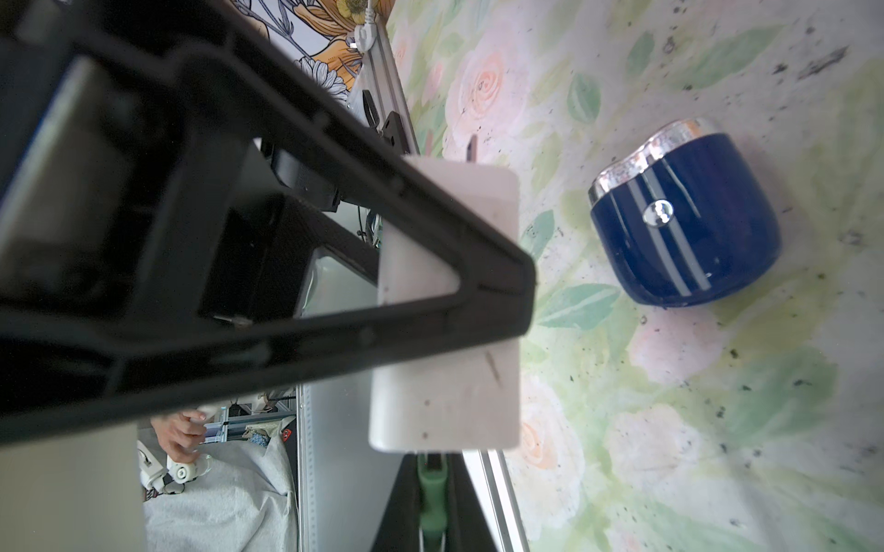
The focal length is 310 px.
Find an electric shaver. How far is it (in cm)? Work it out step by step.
Pixel: (684, 215)
Edges: (641, 146), (723, 296)
Span in the image = √((723 − 641)² + (296 − 146)²) = 171 px
True span ≈ 6.5 cm
Depth = focal length × true span / span in the image = 310 × 6.5 / 171 = 11.8 cm
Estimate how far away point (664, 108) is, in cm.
15.7
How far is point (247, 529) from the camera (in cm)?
60.7
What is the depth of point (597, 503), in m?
0.17
